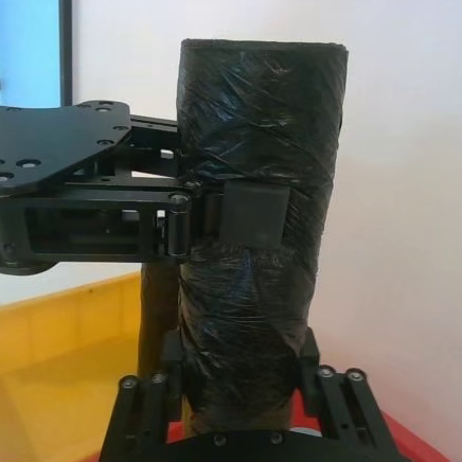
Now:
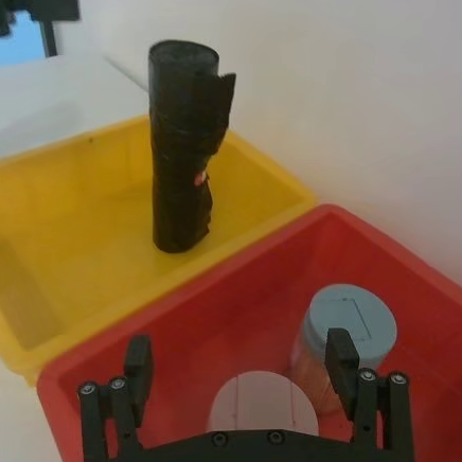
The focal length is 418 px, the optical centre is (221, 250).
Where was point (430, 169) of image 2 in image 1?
[379, 325]
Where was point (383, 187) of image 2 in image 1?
[343, 340]
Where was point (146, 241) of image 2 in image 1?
hidden
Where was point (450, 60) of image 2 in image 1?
[382, 240]
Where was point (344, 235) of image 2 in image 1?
hidden
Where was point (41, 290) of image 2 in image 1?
[24, 428]
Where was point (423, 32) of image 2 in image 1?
[359, 218]
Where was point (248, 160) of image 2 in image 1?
hidden
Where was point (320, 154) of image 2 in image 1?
hidden
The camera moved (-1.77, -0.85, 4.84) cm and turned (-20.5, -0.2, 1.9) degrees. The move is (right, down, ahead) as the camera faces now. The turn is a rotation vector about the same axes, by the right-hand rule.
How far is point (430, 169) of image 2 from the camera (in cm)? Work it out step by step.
Same point in image 1: (379, 325)
Lens distortion: small
Corrected for the turn = (379, 325) rotated by (20.5, 0.2, -1.9) degrees = (381, 168)
Parallax in x = 381 − 430 = -49 px
Pixels from centre = 381 − 221 = 160 px
Depth = (focal length × move right − pixels from centre × move ahead) ÷ parallax = (418 × (-1.77) − 160 × 4.84) ÷ (-49) = (-739.86 − 774.4) ÷ (-49) = -1514.26 ÷ (-49) = 30.9 cm
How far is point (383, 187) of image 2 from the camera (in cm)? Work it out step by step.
Same point in image 1: (343, 340)
Lens distortion: small
Corrected for the turn = (343, 340) rotated by (20.5, 0.2, -1.9) degrees = (344, 185)
Parallax in x = 344 − 383 = -39 px
Pixels from centre = 344 − 221 = 123 px
Depth = (focal length × move right − pixels from centre × move ahead) ÷ parallax = (418 × (-1.77) − 123 × 4.84) ÷ (-39) = (-739.86 − 595.32) ÷ (-39) = -1335.18 ÷ (-39) = 34.2 cm
